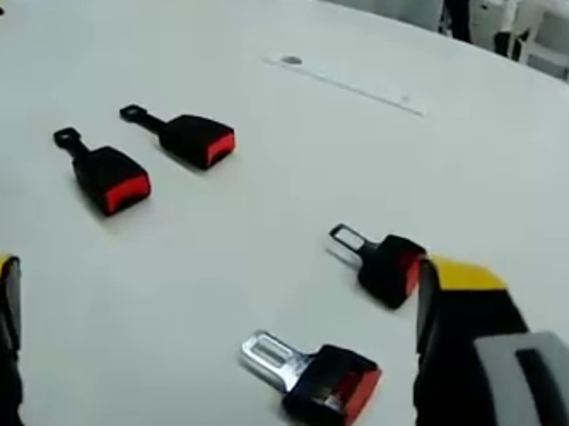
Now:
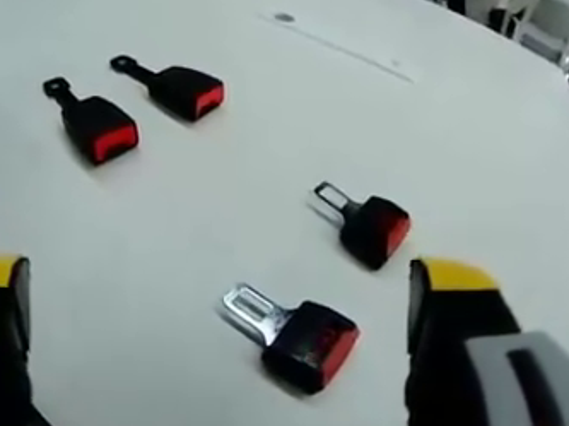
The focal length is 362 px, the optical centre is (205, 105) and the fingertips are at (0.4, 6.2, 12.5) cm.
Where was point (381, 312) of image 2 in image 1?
[400, 348]
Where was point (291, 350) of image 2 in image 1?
[311, 394]
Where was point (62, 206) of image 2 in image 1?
[74, 257]
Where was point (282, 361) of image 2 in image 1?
[303, 406]
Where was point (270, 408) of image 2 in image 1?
out of view
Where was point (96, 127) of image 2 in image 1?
[108, 177]
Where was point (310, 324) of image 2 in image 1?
[330, 367]
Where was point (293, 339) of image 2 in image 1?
[313, 383]
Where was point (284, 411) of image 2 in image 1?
out of view
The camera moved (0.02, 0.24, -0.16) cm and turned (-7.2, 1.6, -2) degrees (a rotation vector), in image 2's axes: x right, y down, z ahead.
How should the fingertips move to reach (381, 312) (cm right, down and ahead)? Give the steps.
Same point in image 1: (400, 348)
Lens distortion: too large to triangulate
Depth by eye: about 20.5 cm
Right of the camera: about 12.6 cm
Down from the camera: about 14.7 cm
Offset = (right, down, depth) - fingertips = (12.6, 14.7, 20.5) - (0.4, 6.2, 12.5) = (12.2, 8.5, 8.0) cm
If I closed now, would that point be between the fingertips? no
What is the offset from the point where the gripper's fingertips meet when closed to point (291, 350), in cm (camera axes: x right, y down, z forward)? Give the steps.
Same point in image 1: (311, 394)
Lens distortion: too large to triangulate
Depth by eye: about 16.4 cm
Right of the camera: about 4.8 cm
Down from the camera: about 13.7 cm
Offset = (right, down, depth) - fingertips = (4.8, 13.7, 16.4) - (0.4, 6.2, 12.5) = (4.4, 7.5, 3.9) cm
If I closed now, would that point be between the fingertips? no
